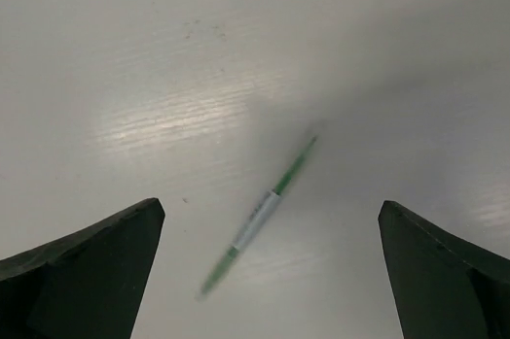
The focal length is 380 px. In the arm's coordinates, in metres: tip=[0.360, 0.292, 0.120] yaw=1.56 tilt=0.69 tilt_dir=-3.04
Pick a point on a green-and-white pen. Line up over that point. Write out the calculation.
Green-and-white pen: pixel (266, 213)
Where the gripper would land: (291, 160)
Gap right in the image ≈ -0.018 m
Gap up in the image ≈ -0.036 m
Image right, in the arm's axes = (cos(yaw), sin(yaw)) = (cos(1.56), sin(1.56)) = (0.011, 1.000)
Image up, in the arm's axes = (-sin(yaw), cos(yaw)) = (-1.000, 0.011)
Move = gap right * image right + gap up * image up = -0.018 * (0.011, 1.000) + (-0.036) * (-1.000, 0.011) = (0.036, -0.018) m
Target = tip + move = (0.360, 0.292) + (0.036, -0.018) = (0.396, 0.274) m
Length of the move = sqrt(0.036^2 + (-0.018)^2) = 0.040 m
Already lined up (within 0.02 m)? 0.040 >= 0.02, so no
